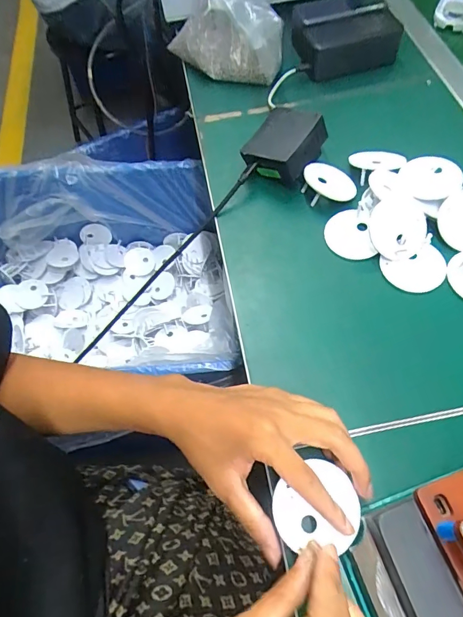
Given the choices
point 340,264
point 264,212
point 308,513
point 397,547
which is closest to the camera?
point 397,547

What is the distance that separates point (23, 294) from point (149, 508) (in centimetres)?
54.3

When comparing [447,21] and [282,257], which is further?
[447,21]

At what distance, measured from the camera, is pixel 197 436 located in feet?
1.016

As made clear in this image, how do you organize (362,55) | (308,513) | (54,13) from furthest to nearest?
(54,13) → (362,55) → (308,513)

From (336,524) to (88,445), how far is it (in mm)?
430

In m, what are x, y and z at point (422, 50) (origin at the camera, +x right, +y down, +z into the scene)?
(0.257, -0.348, 0.545)

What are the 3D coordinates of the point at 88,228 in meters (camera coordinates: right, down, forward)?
(-0.281, -0.157, 0.817)

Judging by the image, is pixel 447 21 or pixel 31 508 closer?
pixel 31 508

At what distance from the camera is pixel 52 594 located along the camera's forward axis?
13.28 inches

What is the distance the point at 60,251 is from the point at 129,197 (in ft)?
0.624

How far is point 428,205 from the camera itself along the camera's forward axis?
41.6 cm

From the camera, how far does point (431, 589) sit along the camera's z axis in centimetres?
24.3

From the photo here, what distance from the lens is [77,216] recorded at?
761 mm

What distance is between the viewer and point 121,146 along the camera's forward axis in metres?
1.030

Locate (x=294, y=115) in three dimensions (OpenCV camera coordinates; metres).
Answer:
(0.071, -0.216, 0.456)

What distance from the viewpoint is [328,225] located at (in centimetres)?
44.0

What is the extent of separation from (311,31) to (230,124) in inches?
6.03

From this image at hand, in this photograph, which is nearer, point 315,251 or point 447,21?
point 315,251

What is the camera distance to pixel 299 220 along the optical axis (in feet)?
1.484

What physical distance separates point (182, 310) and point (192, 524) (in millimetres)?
413

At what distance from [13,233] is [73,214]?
0.123m

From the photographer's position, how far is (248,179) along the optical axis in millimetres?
473
